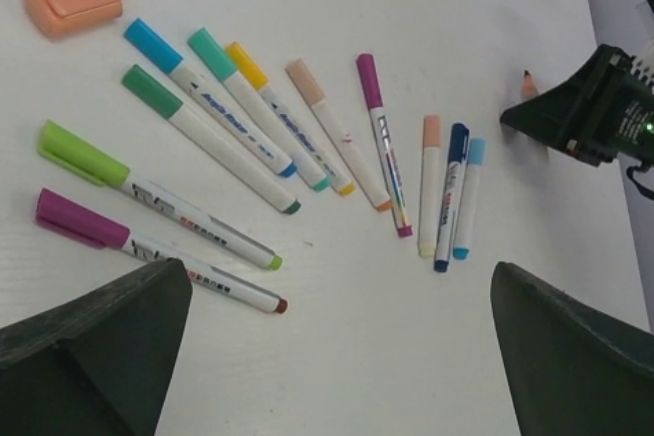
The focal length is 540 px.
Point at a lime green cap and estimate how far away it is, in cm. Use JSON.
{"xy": [59, 145], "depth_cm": 24.1}
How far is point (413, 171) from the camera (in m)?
0.433
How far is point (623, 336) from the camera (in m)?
0.090
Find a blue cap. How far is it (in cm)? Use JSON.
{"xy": [142, 35], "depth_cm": 28.1}
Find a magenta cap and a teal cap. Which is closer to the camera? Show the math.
Magenta cap: pixel (59, 213), depth: about 23.5 cm
Teal cap: pixel (205, 47), depth: about 30.8 cm
Depths: 23.5 < 30.8
Closer: magenta cap
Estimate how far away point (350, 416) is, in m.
0.340
